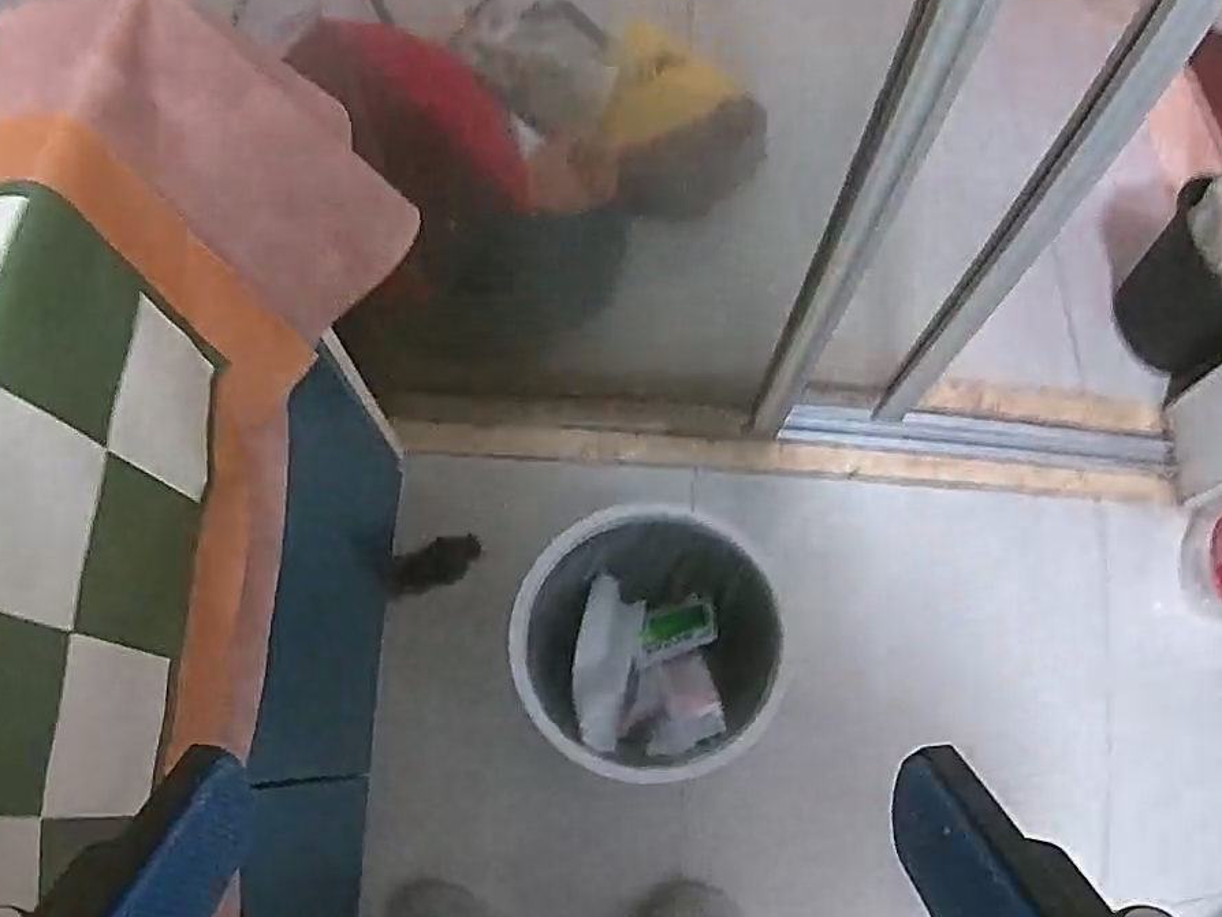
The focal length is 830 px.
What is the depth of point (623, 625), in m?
0.852
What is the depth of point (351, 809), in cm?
79.7
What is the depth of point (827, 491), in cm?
104.0
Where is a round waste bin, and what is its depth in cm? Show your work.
Location: (662, 551)
Endpoints: (509, 644), (782, 644)
Span in pixels = 782 − 509 = 273 px
Actual span ≈ 25.4 cm
Distance = focal length × actual span / span in pixels = 830 × 25.4 / 273 = 77.2 cm
